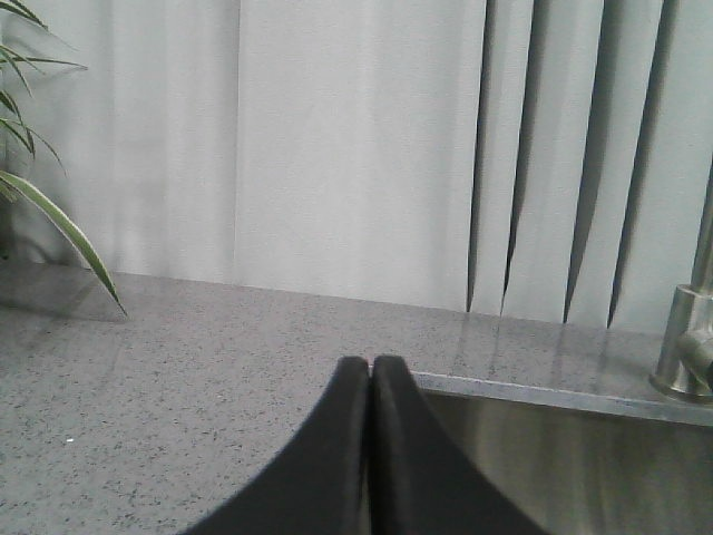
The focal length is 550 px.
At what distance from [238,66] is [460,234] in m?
0.31

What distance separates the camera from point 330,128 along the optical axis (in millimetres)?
614

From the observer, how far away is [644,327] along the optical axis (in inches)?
24.28

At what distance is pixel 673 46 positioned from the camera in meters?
0.55

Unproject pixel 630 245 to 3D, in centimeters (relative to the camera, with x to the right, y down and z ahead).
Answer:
(30.9, 0.2, 59.9)

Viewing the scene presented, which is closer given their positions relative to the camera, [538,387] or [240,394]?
[240,394]

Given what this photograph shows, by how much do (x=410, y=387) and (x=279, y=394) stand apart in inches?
13.16

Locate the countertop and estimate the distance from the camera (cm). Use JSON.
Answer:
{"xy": [168, 368], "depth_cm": 44.9}

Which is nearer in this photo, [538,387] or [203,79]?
[538,387]

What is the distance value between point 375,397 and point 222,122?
567 millimetres

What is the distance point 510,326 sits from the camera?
1.975ft

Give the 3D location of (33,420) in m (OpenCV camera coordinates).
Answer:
(-0.203, 0.116, 0.365)

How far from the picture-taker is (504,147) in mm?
595

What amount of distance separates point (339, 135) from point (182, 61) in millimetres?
190

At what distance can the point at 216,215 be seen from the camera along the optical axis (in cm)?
64.7

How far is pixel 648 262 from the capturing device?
599 millimetres

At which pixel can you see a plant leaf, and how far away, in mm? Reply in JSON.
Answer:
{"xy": [56, 217], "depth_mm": 473}

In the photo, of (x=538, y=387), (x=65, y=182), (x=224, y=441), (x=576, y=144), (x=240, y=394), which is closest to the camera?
(x=224, y=441)

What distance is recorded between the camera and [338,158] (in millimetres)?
622
